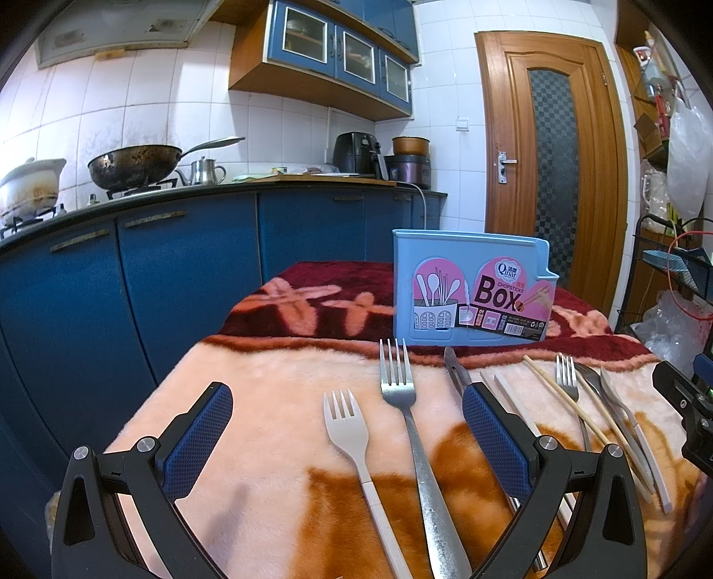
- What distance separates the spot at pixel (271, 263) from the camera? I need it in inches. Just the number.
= 30
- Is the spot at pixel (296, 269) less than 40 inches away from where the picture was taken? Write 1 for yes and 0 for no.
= 1
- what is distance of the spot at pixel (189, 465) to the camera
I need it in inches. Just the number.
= 3
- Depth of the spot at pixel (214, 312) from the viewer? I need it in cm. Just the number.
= 66
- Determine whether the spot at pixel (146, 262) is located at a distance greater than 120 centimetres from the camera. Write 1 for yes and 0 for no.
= 0
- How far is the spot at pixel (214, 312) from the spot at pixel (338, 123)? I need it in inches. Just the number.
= 54
